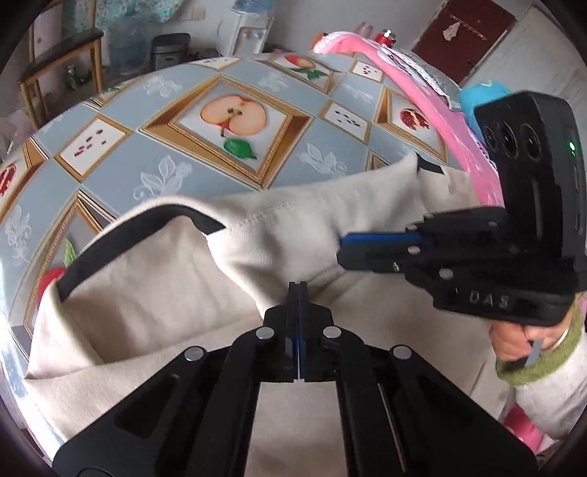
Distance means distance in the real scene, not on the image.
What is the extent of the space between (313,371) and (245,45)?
1711 mm

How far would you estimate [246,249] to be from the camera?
115 mm

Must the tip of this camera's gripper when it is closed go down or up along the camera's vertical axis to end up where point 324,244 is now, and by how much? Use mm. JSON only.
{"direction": "up", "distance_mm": 29}

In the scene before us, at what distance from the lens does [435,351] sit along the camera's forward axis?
0.459ft

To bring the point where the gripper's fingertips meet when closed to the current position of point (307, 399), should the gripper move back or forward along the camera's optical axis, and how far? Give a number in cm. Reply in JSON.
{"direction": "back", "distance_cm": 2.9}

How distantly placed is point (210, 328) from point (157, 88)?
25.2 cm

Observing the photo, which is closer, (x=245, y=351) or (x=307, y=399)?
(x=245, y=351)

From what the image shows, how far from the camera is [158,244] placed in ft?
0.366

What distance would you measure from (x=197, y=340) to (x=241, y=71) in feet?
0.996

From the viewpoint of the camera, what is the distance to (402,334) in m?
0.137

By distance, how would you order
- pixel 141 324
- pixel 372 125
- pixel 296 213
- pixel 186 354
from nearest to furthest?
pixel 186 354
pixel 141 324
pixel 296 213
pixel 372 125

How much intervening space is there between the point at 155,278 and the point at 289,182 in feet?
0.403

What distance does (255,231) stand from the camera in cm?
11.7

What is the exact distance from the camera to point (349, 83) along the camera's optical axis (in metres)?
0.324

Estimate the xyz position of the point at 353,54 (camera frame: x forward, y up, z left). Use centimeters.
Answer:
(36.9, 39.8, -12.9)

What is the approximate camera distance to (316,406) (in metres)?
0.101

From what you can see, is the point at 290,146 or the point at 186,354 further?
the point at 290,146

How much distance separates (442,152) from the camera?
29.0cm

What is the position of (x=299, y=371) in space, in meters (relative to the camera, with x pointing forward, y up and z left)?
(0.069, -0.048, -0.002)

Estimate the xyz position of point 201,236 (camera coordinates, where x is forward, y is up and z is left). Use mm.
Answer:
(126, -1, 56)

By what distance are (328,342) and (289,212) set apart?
0.258 ft

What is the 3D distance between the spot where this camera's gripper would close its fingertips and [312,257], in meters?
0.024

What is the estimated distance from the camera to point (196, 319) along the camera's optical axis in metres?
0.106

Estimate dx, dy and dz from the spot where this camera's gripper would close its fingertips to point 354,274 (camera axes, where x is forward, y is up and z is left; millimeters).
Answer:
(16, 8, -40)

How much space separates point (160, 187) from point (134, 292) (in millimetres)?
78

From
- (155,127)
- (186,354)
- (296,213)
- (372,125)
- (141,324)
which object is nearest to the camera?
(186,354)
